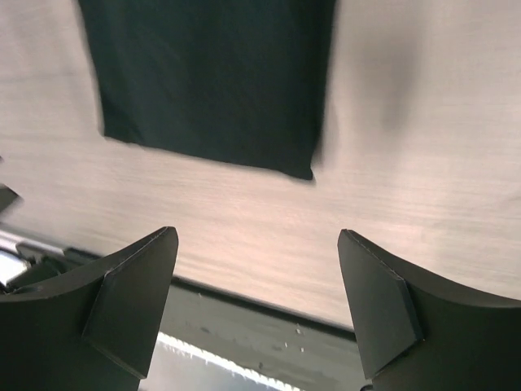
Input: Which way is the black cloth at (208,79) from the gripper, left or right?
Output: Left
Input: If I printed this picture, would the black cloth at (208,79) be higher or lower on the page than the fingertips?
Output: Higher
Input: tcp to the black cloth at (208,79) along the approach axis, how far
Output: About 11.5cm
